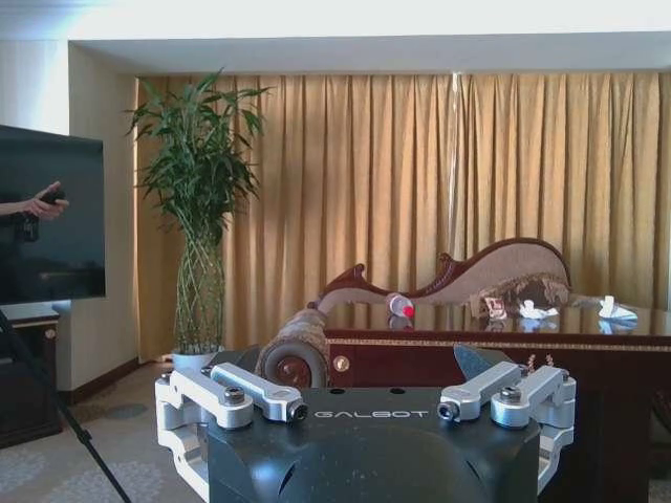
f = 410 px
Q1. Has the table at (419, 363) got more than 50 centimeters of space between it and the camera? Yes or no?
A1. Yes.

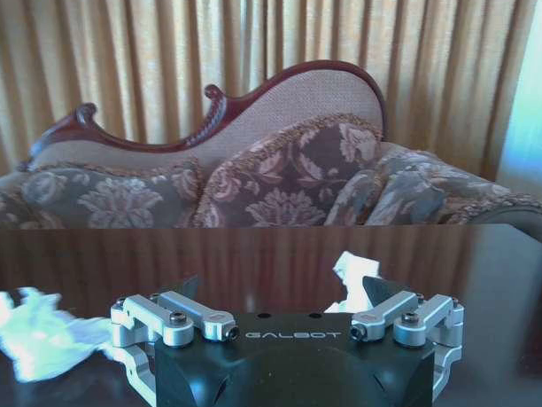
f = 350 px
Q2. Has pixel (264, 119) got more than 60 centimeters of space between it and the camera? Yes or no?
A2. Yes.

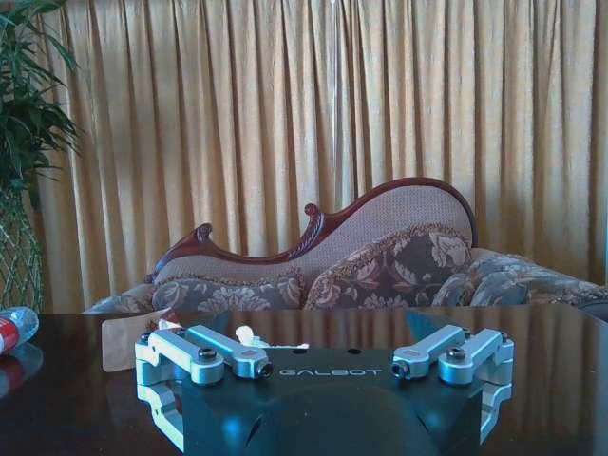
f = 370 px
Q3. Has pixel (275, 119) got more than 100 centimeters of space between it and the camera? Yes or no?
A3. Yes.

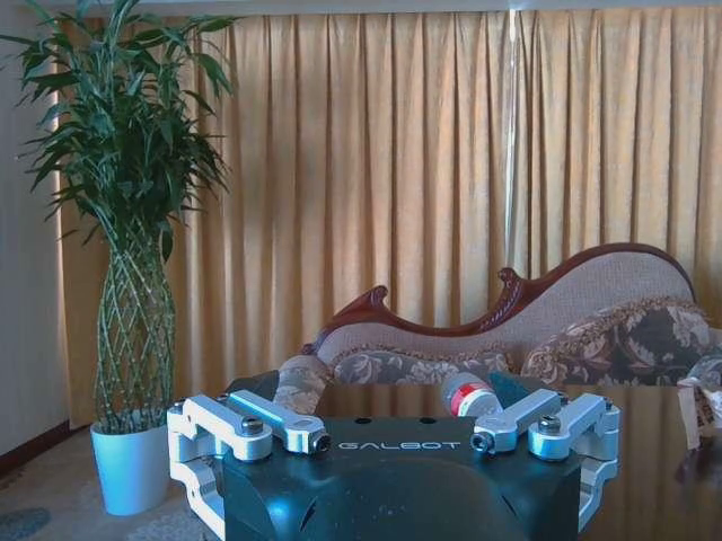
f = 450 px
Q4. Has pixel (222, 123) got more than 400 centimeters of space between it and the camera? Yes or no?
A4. No.

